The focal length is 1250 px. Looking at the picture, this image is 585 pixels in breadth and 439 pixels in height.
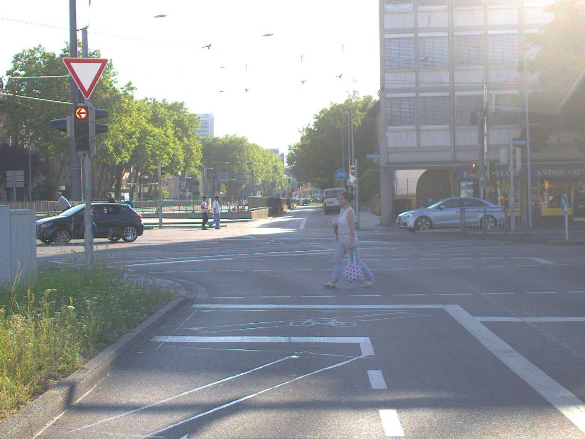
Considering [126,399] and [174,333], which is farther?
[174,333]

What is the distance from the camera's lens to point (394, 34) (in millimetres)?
65633

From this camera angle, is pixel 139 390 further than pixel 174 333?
No

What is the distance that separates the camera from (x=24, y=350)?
9.80 meters

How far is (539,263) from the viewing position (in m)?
27.5

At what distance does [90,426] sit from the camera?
8417 mm

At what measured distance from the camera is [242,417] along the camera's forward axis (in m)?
8.71

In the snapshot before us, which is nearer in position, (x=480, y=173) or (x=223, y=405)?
(x=223, y=405)

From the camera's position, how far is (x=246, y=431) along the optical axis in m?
8.22

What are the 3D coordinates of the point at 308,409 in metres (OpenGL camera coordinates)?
(0.12, -1.37, -9.09)

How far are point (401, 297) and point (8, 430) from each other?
39.2 ft

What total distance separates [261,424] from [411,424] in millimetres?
1035

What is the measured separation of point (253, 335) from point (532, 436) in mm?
6148

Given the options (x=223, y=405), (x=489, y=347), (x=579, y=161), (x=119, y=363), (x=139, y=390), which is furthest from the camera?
(x=579, y=161)

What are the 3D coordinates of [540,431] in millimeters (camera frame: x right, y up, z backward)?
(1654, -1404, -8412)

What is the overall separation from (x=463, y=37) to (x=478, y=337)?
5316cm

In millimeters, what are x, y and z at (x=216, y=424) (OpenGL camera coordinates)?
(-514, -1381, -8494)

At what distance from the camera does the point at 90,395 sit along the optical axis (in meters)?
9.45

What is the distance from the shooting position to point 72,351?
10706 mm

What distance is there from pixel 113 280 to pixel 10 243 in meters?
1.42

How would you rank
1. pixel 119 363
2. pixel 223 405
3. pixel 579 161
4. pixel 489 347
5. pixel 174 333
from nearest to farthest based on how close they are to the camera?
pixel 223 405
pixel 119 363
pixel 489 347
pixel 174 333
pixel 579 161

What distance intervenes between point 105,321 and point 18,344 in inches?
120

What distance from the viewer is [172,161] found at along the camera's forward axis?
209 feet
